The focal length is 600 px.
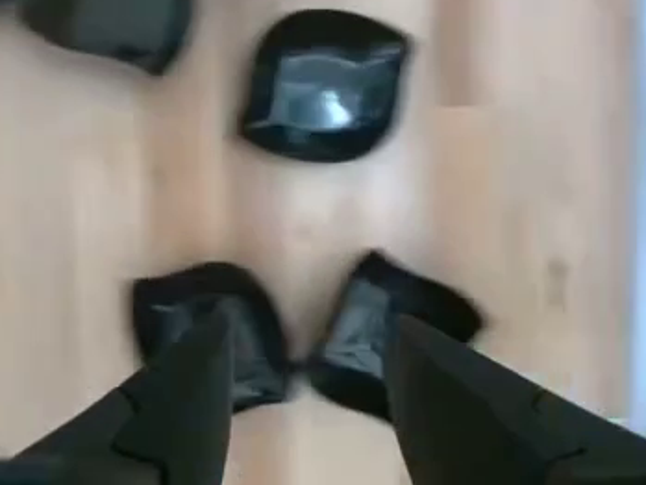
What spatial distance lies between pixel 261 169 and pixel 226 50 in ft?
0.237

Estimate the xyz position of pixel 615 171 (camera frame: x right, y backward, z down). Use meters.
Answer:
(0.185, -0.407, -0.046)

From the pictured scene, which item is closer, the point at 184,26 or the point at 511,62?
the point at 184,26

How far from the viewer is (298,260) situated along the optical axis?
1.204 feet

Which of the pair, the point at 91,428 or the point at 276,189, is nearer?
the point at 91,428

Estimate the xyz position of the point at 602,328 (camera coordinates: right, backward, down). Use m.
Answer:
(0.179, -0.413, 0.056)

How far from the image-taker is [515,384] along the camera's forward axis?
0.080 meters

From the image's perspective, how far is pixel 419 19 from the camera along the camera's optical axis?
373 mm

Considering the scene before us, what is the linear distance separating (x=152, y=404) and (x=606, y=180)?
39.7cm

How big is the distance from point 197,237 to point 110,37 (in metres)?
0.122

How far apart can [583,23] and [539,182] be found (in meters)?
0.104

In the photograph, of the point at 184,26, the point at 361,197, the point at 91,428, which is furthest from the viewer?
the point at 361,197

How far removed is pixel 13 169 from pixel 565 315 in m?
0.352

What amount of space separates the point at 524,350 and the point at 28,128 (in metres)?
0.333

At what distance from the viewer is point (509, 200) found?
393 mm

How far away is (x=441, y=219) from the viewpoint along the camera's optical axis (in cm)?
38.4

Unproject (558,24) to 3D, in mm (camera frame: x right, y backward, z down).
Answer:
(145, -392, -136)

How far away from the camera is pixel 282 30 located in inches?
13.29

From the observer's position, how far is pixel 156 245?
34.6 cm

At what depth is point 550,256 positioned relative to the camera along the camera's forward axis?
0.402 m

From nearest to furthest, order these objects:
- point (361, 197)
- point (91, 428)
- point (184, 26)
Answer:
1. point (91, 428)
2. point (184, 26)
3. point (361, 197)

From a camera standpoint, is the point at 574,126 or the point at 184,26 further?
the point at 574,126

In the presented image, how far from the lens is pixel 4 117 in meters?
0.321
